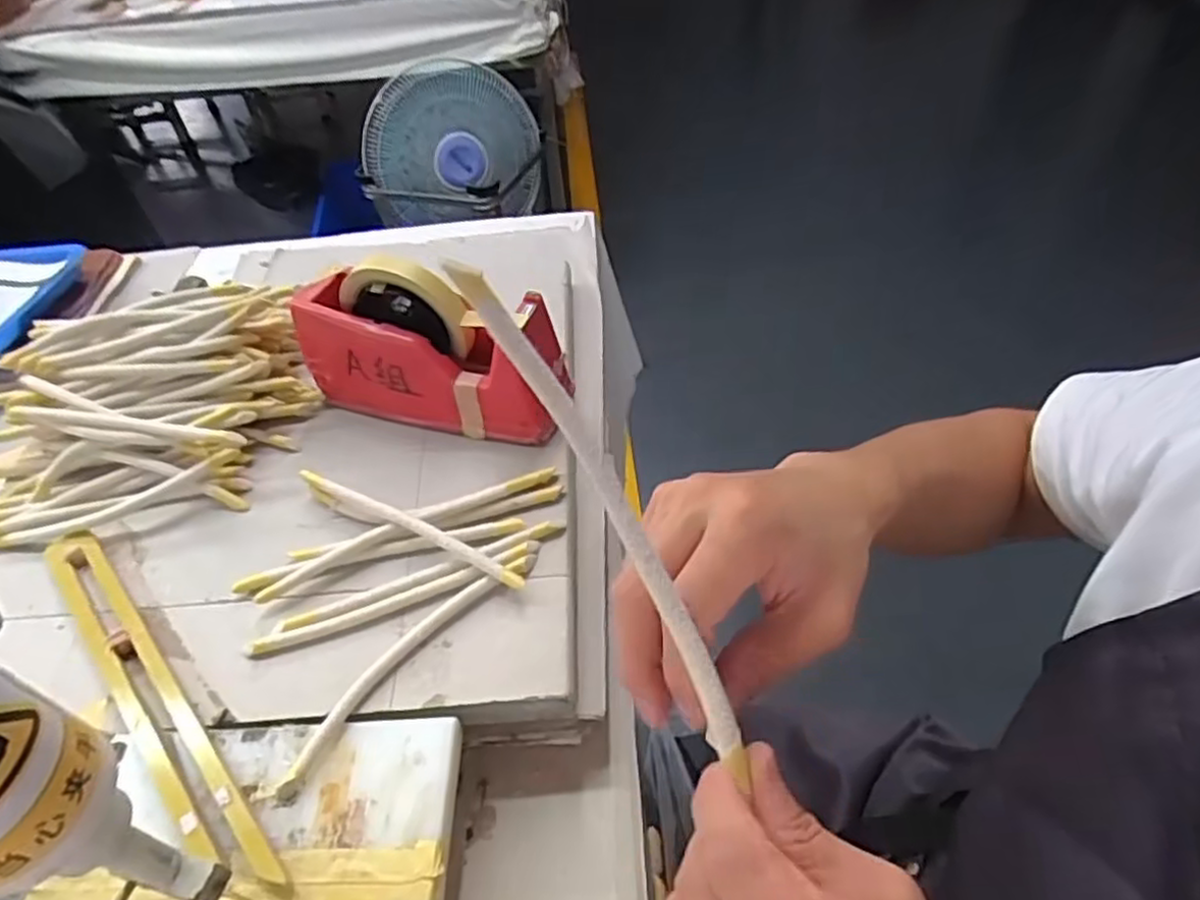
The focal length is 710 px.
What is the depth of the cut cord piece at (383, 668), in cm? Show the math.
Edge pixels: (266, 802), (521, 556)
Real span ≈ 20.9 cm
Apparent span = √((521 − 266)² + (802 − 556)²) = 354 px
Depth = focal length × real span / apparent span = 710 × 20.9 / 354 = 41.9 cm
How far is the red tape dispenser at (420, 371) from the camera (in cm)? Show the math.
Edge pixels: (296, 339), (567, 372)
Real span ≈ 20.7 cm
Apparent span = √((567 − 296)² + (372 − 339)²) = 273 px
Depth = focal length × real span / apparent span = 710 × 20.7 / 273 = 53.8 cm
